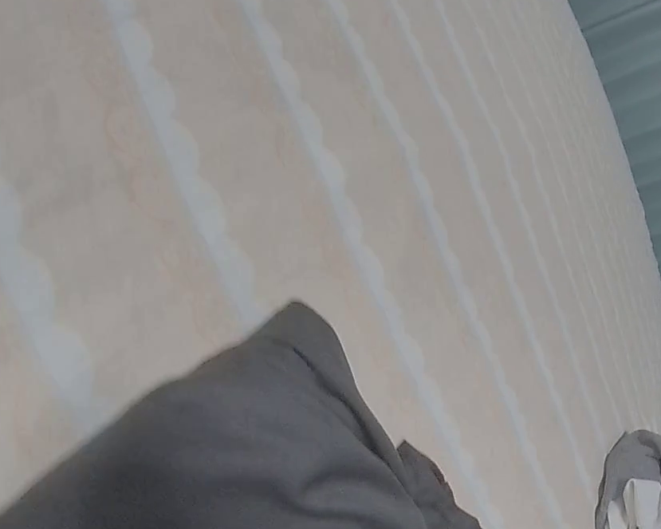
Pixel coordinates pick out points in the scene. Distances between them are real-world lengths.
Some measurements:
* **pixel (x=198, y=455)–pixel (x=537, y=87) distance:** 608 mm.
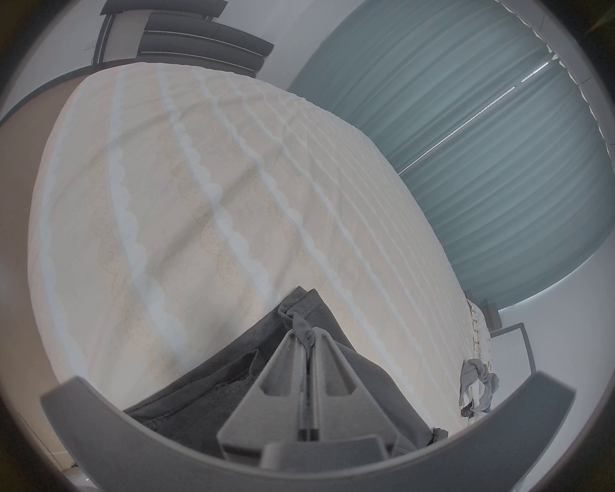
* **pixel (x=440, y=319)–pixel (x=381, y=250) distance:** 338 mm.
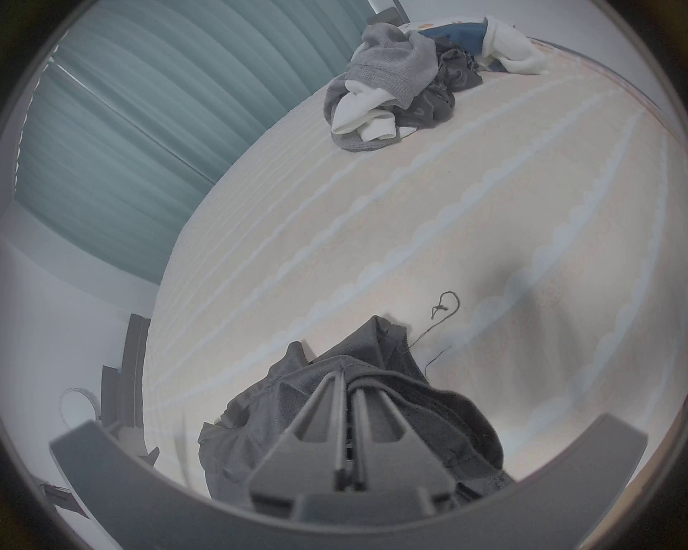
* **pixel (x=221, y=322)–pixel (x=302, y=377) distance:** 209 mm.
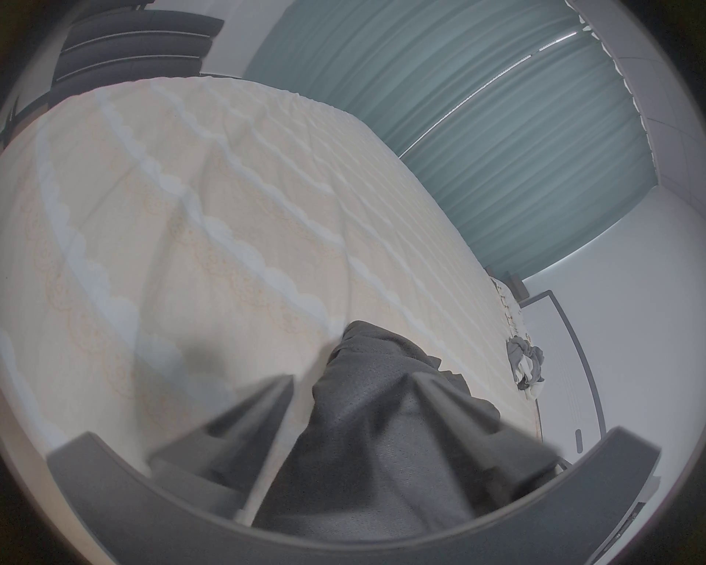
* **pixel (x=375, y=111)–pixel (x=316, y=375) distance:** 1699 mm.
